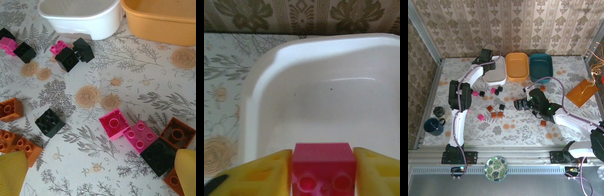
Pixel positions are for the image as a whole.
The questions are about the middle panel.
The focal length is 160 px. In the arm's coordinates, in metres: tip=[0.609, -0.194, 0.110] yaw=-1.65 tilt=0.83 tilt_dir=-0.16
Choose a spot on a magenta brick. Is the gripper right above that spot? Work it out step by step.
Magenta brick: pixel (323, 157)
Spot straight below the gripper: (323, 156)
Error right in the picture ~ -0.001 m
Error up in the picture ~ 0.000 m
Picture right, in the arm's axes = (cos(yaw), sin(yaw)) = (cos(-1.65), sin(-1.65)) = (-0.079, -0.997)
Picture up, in the arm's axes = (-sin(yaw), cos(yaw)) = (0.997, -0.079)
Move = error right * picture right + error up * picture up = -0.001 * (-0.079, -0.997) + 0.000 * (0.997, -0.079) = (0.000, 0.001) m
Goal = tip + move = (0.609, -0.194) + (0.000, 0.001) = (0.609, -0.193) m
Length of the move = sqrt(0.000**2 + 0.001**2) = 0.001 m
Lined up (within 0.02 m)? 0.001 < 0.02, so yes
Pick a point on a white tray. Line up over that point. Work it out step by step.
White tray: pixel (351, 102)
Spot straight below the gripper: (323, 156)
Error right in the picture ~ 0.039 m
Error up in the picture ~ 0.060 m
Picture right, in the arm's axes = (cos(yaw), sin(yaw)) = (cos(-1.65), sin(-1.65)) = (-0.079, -0.997)
Picture up, in the arm's axes = (-sin(yaw), cos(yaw)) = (0.997, -0.079)
Move = error right * picture right + error up * picture up = 0.039 * (-0.079, -0.997) + 0.060 * (0.997, -0.079) = (0.057, -0.044) m
Goal = tip + move = (0.609, -0.194) + (0.057, -0.044) = (0.666, -0.238) m
Length of the move = sqrt(0.057**2 + (-0.044)**2) = 0.072 m
Lined up to begin with (within 0.02 m)? 0.072 >= 0.02, so no
